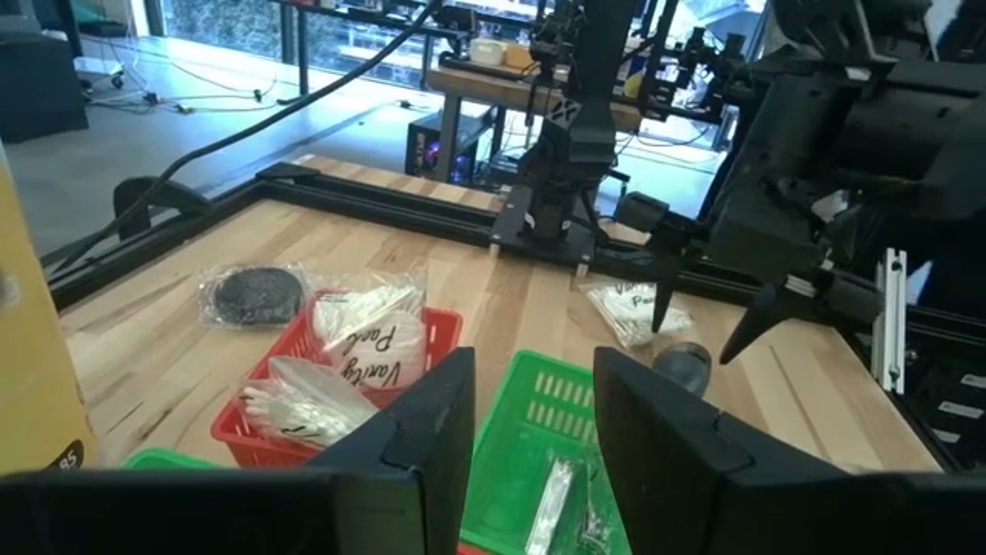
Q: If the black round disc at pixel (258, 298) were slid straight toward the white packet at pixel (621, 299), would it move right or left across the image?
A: right
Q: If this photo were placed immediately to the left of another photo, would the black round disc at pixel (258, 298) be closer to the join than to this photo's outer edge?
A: no
